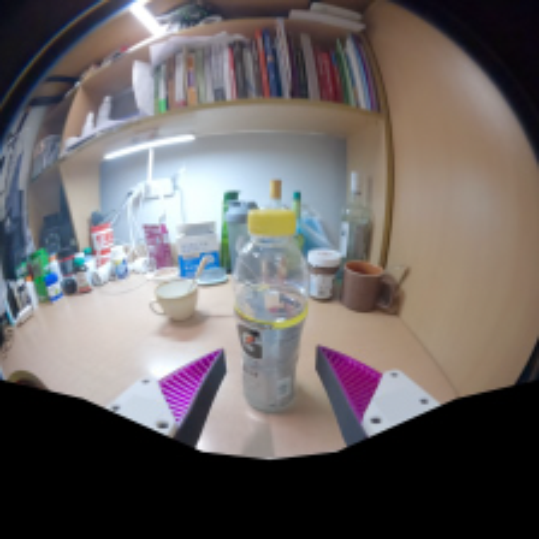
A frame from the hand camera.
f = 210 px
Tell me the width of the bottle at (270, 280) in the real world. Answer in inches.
About 2.5 in.
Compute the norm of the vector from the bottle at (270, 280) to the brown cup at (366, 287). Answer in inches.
About 13.5 in.
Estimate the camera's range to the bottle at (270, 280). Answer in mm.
About 164 mm.
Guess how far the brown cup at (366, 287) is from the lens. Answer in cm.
About 43.1 cm.
